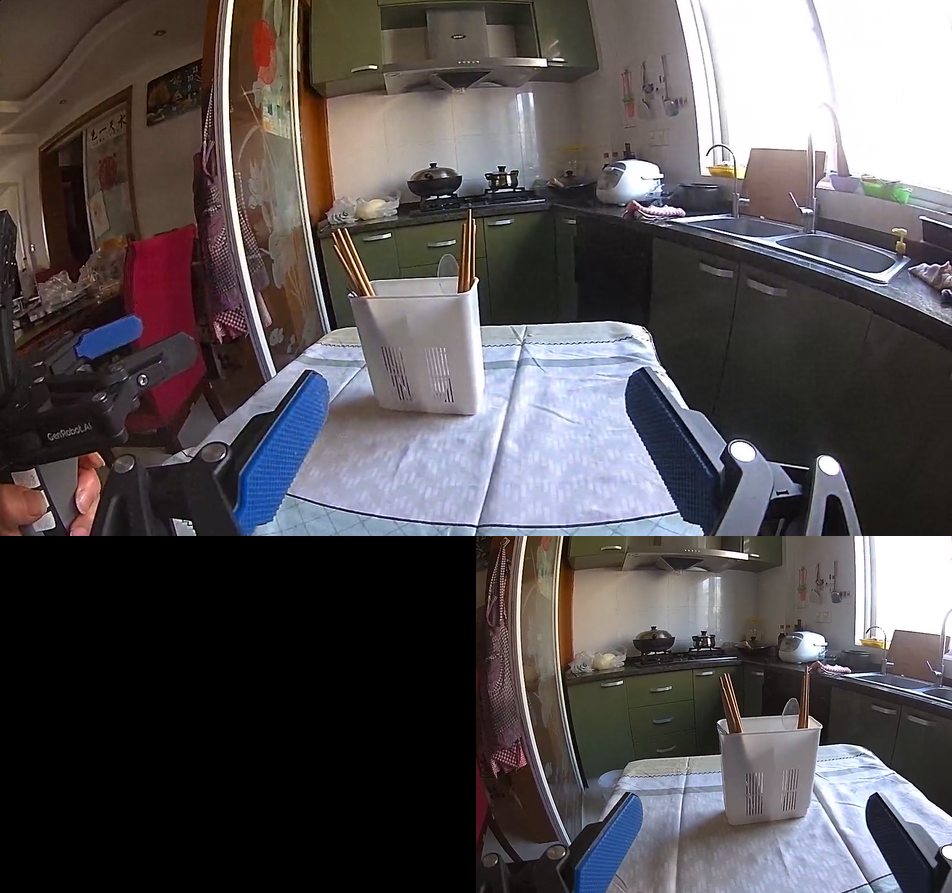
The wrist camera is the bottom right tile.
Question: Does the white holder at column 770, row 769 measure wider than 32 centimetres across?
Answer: no

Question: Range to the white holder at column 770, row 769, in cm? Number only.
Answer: 37.8

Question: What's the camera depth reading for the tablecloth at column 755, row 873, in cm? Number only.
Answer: 31.0

